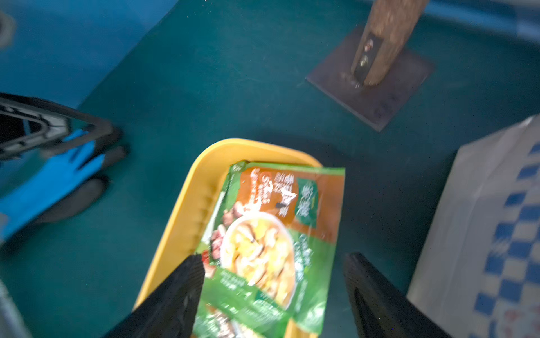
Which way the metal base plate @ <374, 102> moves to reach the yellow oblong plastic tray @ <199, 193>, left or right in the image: left.
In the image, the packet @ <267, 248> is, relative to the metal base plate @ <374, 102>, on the left.
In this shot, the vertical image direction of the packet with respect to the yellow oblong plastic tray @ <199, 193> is down.
